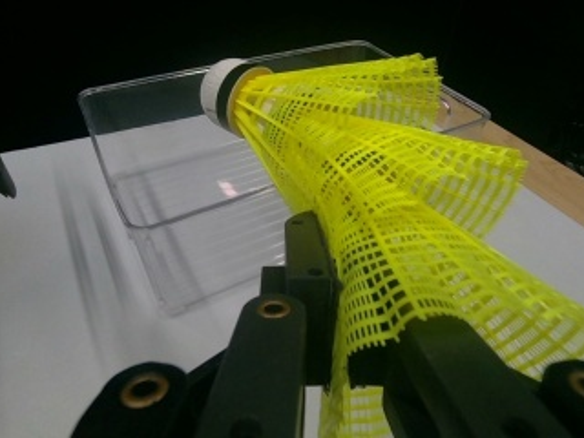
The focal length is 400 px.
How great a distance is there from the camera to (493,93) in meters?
1.31

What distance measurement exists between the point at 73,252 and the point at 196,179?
0.357ft

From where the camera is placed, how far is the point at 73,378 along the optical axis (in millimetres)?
211

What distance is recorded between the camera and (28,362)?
215 millimetres

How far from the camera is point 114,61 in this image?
2.375 ft

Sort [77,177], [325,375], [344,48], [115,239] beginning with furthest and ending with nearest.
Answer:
[344,48] → [77,177] → [115,239] → [325,375]

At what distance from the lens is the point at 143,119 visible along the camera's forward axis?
0.31m

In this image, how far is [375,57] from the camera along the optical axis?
36.9cm

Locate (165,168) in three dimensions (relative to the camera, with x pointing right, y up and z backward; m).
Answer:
(-0.110, 0.043, -0.342)

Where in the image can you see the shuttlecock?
(378, 192)

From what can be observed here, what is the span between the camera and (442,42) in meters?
1.22

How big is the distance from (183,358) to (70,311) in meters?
0.08

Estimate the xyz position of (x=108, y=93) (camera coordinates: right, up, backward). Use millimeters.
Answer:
(-132, 90, -284)

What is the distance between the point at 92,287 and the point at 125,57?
0.62 metres

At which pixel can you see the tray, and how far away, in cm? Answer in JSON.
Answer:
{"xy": [179, 192], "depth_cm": 32.1}

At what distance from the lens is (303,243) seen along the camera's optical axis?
8.9cm

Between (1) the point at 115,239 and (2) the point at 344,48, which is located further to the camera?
(2) the point at 344,48

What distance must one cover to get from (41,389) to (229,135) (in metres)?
0.24

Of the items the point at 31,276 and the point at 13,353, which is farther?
the point at 31,276
